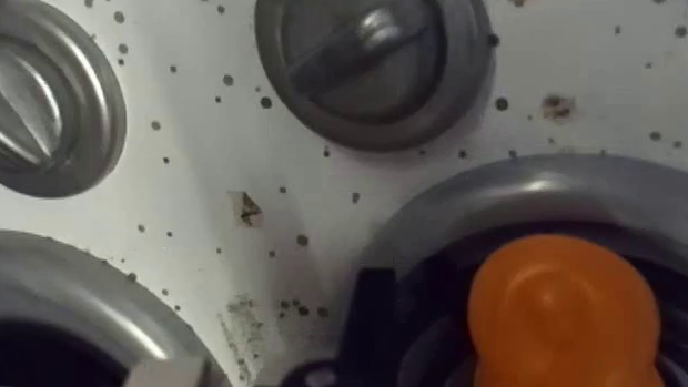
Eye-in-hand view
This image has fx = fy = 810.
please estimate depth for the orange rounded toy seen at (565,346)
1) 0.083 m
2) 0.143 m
2
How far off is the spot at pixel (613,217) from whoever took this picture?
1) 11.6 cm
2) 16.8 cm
2
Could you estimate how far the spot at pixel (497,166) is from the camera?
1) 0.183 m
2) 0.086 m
1
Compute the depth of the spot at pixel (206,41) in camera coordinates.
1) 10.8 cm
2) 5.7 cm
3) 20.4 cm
3
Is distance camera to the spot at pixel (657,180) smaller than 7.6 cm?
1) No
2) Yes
1
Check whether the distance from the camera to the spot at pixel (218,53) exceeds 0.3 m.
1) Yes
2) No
2
